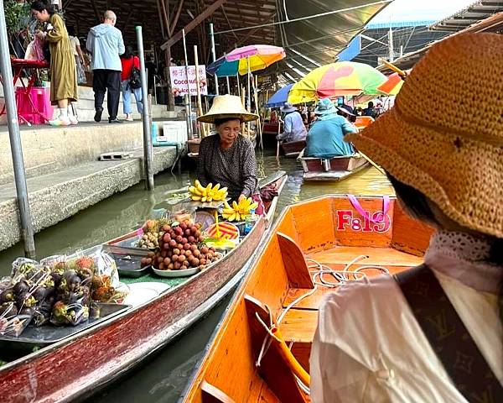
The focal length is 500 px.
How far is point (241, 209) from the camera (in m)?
3.908
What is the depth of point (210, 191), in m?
3.756
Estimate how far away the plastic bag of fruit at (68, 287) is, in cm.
237.1
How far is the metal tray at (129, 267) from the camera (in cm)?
320.5
